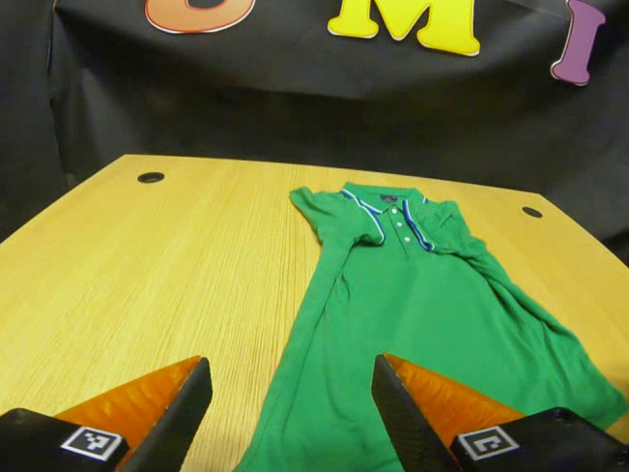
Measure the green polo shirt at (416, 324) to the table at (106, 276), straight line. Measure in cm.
37.3 centimetres
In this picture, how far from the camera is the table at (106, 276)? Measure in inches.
12.7 inches
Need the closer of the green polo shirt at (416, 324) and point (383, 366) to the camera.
point (383, 366)
